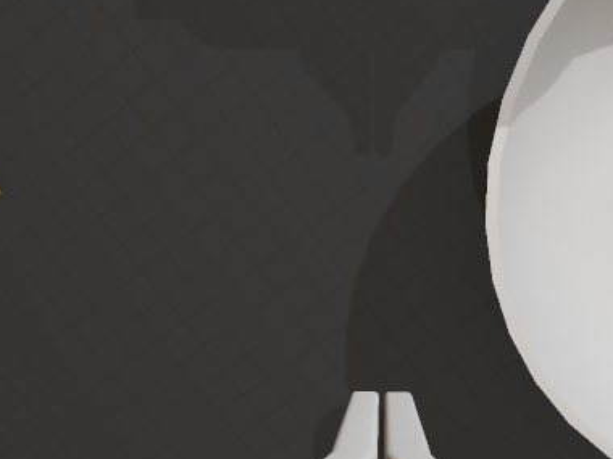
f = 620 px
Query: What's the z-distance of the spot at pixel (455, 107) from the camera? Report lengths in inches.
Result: 7.7
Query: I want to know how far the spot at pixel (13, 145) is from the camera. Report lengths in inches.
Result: 8.5
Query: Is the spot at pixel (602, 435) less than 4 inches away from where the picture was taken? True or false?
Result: False.
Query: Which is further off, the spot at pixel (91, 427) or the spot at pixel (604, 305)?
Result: spot at pixel (91, 427)
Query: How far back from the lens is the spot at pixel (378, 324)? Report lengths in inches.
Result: 8.2
